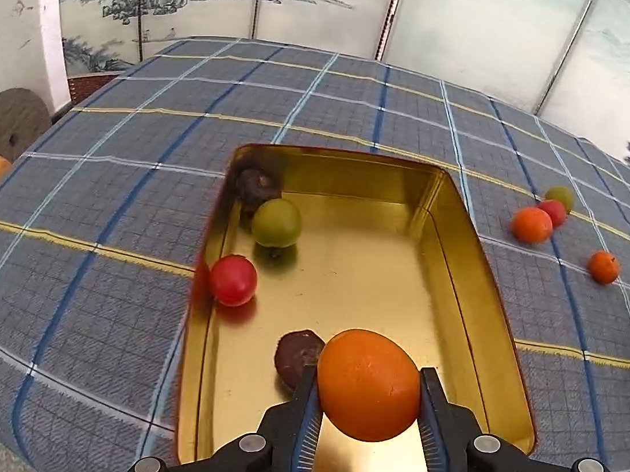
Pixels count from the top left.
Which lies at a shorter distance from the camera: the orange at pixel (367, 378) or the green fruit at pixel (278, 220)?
The orange is nearer the lens.

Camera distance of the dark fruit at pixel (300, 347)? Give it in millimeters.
The dark fruit at pixel (300, 347) sits about 185 millimeters away.

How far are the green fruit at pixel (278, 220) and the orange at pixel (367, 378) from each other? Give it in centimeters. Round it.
That's roughly 16 centimeters.

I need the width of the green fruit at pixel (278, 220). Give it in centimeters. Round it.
My estimate is 3 centimeters.

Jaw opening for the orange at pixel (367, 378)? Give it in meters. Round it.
Roughly 0.03 meters.

